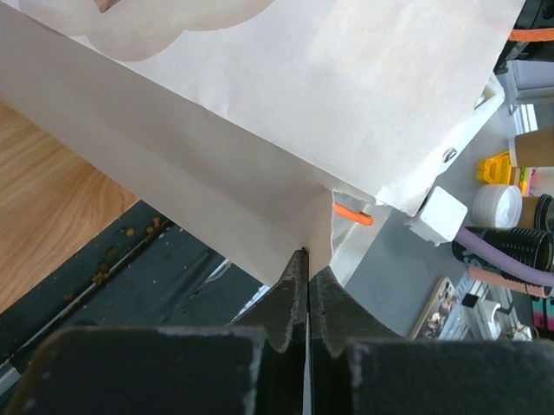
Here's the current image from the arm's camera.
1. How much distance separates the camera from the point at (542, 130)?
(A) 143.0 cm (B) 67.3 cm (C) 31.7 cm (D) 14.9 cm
B
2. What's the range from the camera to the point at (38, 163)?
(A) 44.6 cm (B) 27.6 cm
B
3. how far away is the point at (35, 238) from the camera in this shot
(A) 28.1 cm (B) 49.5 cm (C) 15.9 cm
A
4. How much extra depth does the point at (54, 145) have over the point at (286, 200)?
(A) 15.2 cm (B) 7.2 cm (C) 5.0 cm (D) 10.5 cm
A
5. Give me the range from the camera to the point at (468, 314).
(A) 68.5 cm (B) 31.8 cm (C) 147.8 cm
A
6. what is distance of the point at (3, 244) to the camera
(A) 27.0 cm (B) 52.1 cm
A
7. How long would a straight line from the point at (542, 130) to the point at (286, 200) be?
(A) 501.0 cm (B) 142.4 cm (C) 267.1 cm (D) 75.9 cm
D
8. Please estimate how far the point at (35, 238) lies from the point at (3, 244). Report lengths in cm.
1.8 cm
